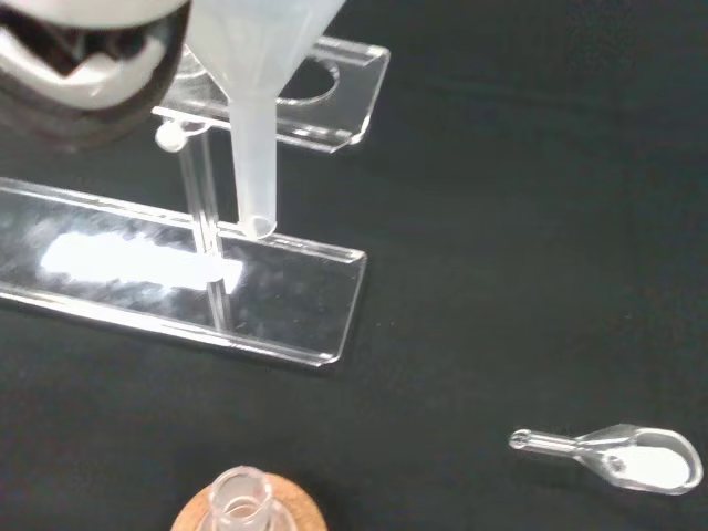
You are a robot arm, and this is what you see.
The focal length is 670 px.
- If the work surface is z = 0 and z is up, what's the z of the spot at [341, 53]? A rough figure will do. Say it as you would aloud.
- nineteen centimetres
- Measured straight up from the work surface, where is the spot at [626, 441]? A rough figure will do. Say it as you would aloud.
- two centimetres
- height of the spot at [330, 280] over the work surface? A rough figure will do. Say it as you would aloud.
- zero centimetres
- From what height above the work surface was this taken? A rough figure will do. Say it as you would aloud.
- thirty-eight centimetres
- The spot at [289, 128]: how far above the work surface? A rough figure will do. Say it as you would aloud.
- eighteen centimetres
